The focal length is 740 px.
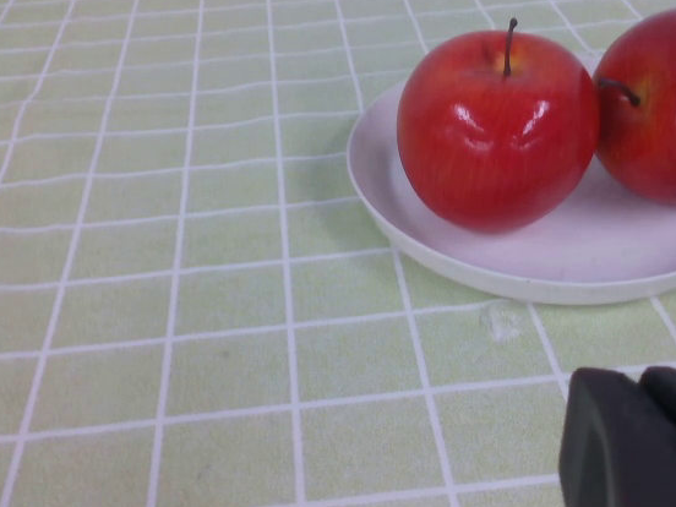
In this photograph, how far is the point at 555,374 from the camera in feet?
0.866

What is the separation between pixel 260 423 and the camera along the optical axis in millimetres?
257

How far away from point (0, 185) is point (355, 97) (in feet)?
0.637

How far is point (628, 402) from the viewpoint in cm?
9.7

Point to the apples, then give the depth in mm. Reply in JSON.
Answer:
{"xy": [496, 130], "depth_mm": 277}

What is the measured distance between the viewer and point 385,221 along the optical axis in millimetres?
304

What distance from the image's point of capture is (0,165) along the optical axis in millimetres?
394

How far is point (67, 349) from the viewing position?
0.290m

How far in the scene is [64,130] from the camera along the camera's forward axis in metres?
0.417

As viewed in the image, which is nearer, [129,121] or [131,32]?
[129,121]

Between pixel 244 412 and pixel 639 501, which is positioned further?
pixel 244 412

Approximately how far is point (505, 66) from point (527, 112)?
0.077ft

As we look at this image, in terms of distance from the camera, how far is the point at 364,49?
0.467 metres

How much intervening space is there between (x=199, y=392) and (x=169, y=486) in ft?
0.126

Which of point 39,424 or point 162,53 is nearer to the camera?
point 39,424

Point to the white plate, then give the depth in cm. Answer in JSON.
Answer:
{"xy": [566, 265], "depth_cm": 30.5}

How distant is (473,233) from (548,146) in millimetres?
58

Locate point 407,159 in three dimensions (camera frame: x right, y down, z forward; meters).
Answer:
(0.029, -0.039, 0.305)

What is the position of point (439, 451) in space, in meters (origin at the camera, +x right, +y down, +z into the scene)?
(0.033, 0.065, 0.243)
